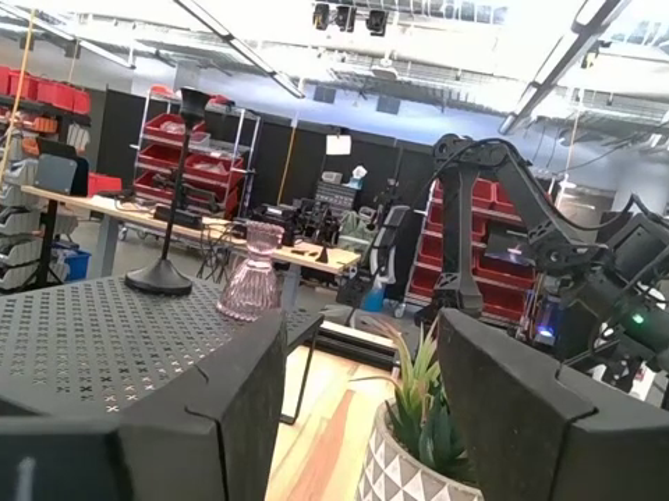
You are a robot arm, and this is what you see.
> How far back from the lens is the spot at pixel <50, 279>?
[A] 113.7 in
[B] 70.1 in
A
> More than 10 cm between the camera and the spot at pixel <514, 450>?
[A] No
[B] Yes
A
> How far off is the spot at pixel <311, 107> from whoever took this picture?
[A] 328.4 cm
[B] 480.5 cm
B
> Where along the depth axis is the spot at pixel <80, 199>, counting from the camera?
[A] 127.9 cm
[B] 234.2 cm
B
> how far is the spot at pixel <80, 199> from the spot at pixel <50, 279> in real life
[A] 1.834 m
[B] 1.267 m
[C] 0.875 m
C
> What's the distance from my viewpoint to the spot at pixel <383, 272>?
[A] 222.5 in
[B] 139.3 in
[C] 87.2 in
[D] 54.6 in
B
